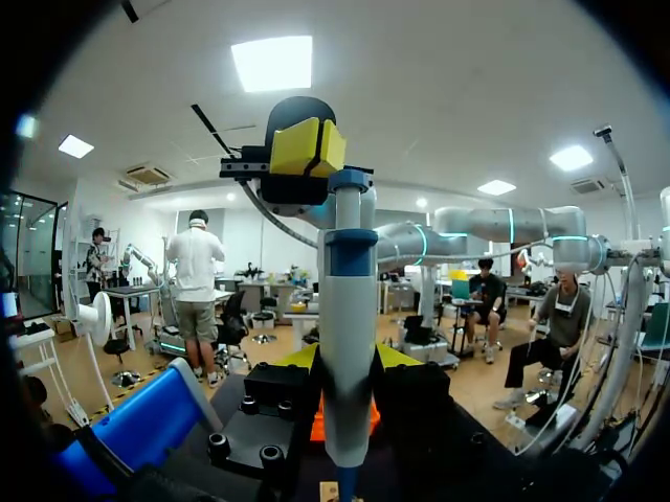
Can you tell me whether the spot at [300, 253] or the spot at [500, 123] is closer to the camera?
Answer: The spot at [500, 123], by the look of it.
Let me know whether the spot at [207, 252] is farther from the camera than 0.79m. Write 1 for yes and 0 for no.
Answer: 1
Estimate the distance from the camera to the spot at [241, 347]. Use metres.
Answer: It's 2.59m away.
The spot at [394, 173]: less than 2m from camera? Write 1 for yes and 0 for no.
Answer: 0
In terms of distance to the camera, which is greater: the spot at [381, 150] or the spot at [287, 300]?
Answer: Farther: the spot at [287, 300]
